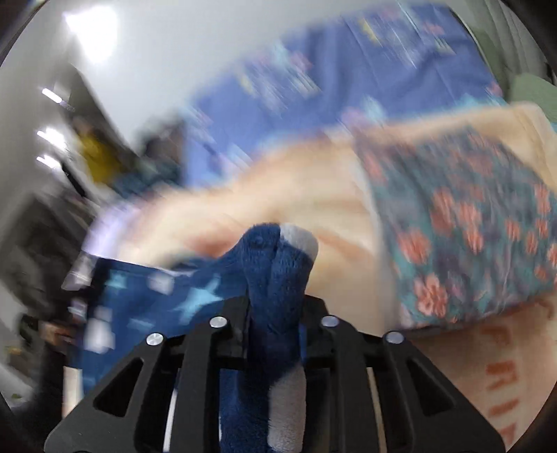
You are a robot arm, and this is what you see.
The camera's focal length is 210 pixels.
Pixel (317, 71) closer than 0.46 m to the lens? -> no
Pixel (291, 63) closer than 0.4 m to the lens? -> no
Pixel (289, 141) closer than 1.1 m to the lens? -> yes
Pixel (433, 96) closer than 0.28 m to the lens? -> no
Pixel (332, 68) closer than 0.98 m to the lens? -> yes
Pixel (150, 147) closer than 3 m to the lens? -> yes
